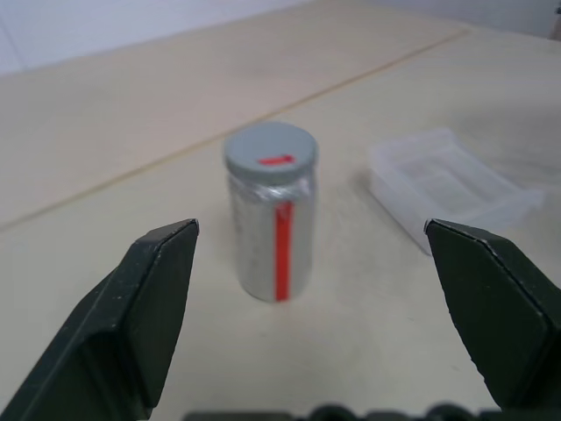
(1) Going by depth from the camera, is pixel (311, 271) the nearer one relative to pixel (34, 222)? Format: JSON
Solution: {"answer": true}
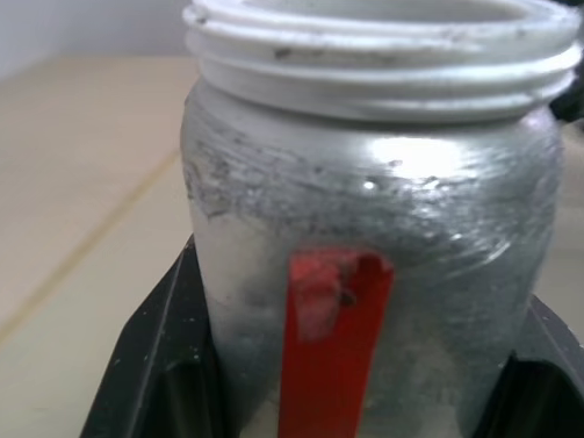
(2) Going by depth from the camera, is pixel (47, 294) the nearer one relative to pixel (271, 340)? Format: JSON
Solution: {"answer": false}
